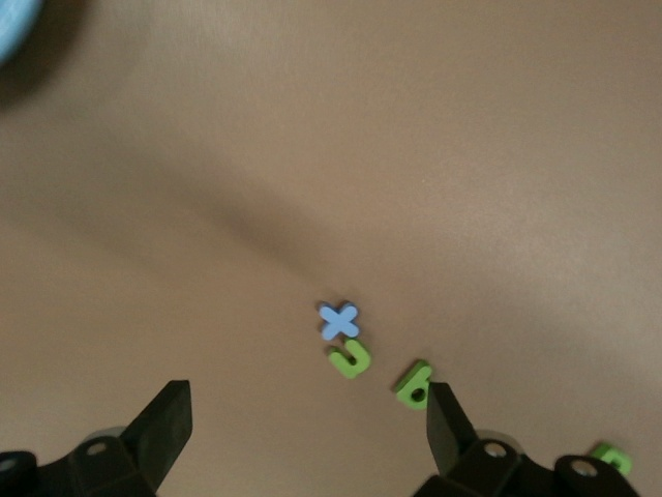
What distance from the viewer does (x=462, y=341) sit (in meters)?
0.28

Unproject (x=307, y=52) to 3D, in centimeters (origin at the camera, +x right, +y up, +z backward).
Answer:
(-1.5, 11.6, -23.0)

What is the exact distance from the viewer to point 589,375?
0.28m

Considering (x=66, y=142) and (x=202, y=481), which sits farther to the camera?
(x=202, y=481)

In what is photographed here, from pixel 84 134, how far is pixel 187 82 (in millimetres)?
72

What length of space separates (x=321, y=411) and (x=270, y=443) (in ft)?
0.16

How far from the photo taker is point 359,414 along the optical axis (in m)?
0.29

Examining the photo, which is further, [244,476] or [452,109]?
[244,476]

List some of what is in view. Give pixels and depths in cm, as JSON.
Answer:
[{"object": "blue plus", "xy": [338, 320], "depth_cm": 26.5}, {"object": "green u-shaped letter", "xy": [351, 359], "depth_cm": 27.9}]

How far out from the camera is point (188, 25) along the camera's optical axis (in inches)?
8.94

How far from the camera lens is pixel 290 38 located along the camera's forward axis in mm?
229

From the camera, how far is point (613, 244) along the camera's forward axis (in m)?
0.26

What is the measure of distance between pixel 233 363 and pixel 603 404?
0.877 feet

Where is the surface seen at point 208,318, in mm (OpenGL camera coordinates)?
(-86, -45, -273)

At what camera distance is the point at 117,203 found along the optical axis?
254mm

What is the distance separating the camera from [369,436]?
0.30 m

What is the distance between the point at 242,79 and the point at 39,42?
117 mm

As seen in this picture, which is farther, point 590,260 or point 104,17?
point 590,260
